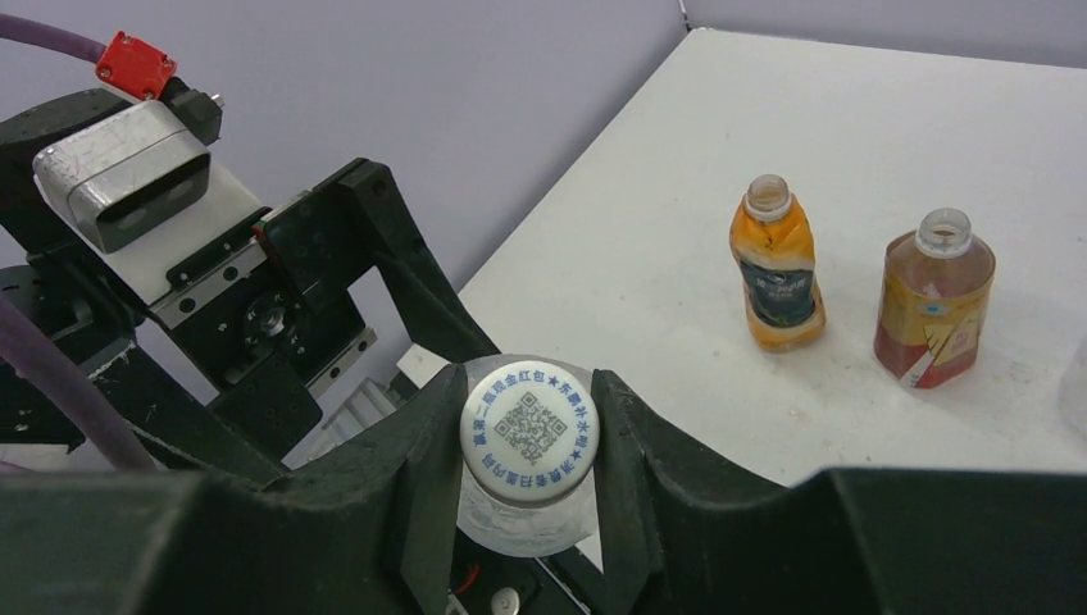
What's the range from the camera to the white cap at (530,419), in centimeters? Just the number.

11.2

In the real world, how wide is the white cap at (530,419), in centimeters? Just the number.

2.8

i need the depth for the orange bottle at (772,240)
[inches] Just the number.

15.9

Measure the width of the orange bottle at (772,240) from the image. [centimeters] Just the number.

5.5

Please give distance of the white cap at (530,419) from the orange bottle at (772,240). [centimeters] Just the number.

34.6

